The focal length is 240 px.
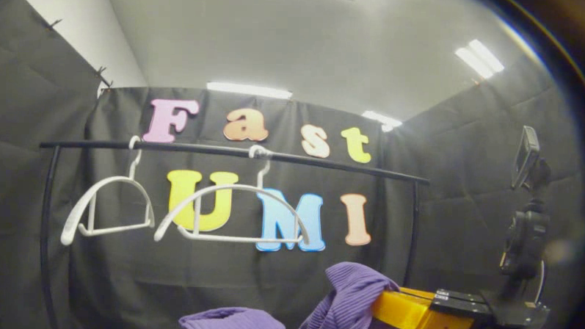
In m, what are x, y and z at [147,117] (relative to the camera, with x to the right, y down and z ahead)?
(-0.815, -0.348, 1.169)

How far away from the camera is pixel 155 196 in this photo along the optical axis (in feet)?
3.265

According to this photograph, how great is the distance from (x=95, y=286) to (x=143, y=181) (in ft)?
2.228

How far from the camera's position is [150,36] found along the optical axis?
77.15 inches

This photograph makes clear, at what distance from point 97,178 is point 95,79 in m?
0.806

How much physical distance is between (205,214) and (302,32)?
7.157ft

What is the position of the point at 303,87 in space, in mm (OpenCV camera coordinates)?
(189, -1115, 2864)

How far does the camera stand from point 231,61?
2511mm

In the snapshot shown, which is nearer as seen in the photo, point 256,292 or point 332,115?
point 256,292

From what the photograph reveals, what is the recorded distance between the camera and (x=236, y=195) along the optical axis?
3.634 ft

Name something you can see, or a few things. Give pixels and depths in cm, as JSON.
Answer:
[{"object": "black metal rail", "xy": [229, 151], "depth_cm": 45.9}]

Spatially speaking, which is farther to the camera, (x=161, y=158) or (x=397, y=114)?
(x=397, y=114)

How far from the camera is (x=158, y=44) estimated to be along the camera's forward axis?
6.926 feet

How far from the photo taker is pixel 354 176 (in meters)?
1.293

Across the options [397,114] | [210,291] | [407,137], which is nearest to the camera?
[210,291]

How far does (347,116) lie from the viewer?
1.408m

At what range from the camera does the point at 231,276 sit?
858 mm

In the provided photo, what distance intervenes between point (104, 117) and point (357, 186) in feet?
5.083
